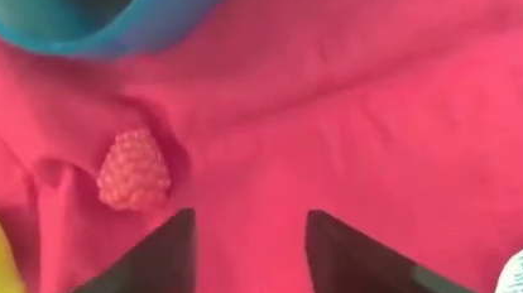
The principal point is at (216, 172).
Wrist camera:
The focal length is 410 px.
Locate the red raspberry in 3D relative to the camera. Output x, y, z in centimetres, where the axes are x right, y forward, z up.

(-2.7, 13.4, -0.2)

